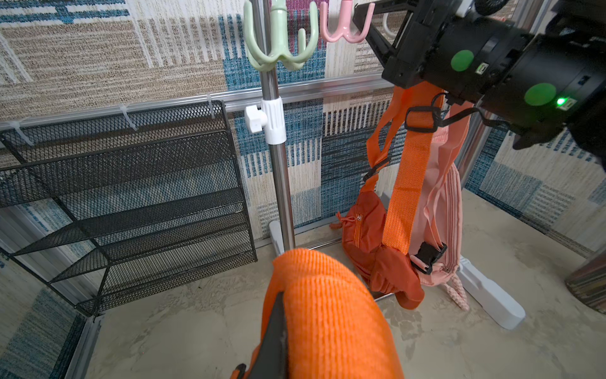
Input: Which of the spot at 447,237 and the spot at 218,248 is the camera farther from?
A. the spot at 218,248
B. the spot at 447,237
Output: A
Input: As seen in the photo, which lies farther from the camera: the spot at 133,117 or the spot at 483,64?
A. the spot at 133,117
B. the spot at 483,64
Output: A
Input: I'd like the distance from the camera to the spot at 50,261.
A. 83.0cm
B. 171.5cm
C. 40.1cm
Output: C
Input: What depth does the camera see the spot at 229,309 at?
A. 23.0cm
B. 94.6cm
C. 46.7cm
D. 191.7cm
Output: C
Input: Distance of the spot at 474,291 relative to the spot at 50,261?
A. 181.6cm
B. 85.7cm
Output: B
Input: If I'm looking through this camera, how far away is the spot at 474,291?
A. 21.2cm
B. 45.5cm
Output: B
